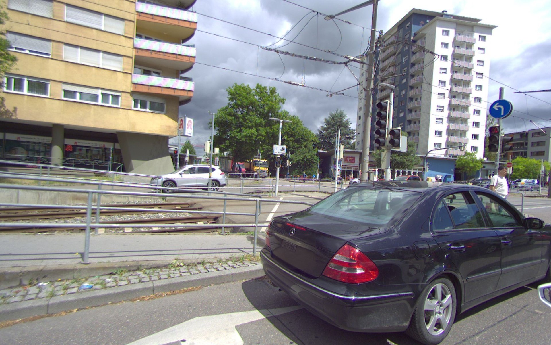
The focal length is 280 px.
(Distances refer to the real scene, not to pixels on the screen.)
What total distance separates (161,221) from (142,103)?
81.3ft

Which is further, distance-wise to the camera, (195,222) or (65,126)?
(65,126)

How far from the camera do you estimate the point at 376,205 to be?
4444mm

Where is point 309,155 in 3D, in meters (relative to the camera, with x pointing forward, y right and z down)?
(60.38, 6.80, -3.85)

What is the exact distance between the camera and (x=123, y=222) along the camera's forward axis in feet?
25.3

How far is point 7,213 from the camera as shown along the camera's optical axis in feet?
26.7

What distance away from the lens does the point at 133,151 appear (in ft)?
79.9

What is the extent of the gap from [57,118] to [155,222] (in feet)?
61.9

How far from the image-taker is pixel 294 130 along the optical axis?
6451cm

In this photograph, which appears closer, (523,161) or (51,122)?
(51,122)

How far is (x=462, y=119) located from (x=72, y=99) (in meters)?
74.8

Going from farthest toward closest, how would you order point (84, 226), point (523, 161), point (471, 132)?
1. point (471, 132)
2. point (523, 161)
3. point (84, 226)

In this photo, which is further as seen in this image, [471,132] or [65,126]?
[471,132]

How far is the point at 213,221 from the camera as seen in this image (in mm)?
8819

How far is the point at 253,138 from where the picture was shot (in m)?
34.4

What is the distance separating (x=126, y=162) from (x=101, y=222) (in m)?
19.1

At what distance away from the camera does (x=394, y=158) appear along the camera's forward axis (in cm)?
4905

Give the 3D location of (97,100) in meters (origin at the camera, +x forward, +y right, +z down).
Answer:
(22.06, -14.04, -5.54)

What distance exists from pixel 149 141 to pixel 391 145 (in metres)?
22.0

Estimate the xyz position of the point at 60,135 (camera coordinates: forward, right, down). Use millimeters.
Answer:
(21796, -16763, -2900)

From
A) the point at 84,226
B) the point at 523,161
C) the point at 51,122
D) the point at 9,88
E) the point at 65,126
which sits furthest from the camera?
the point at 523,161

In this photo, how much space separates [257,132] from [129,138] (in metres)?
12.1

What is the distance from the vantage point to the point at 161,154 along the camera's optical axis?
25.2 metres
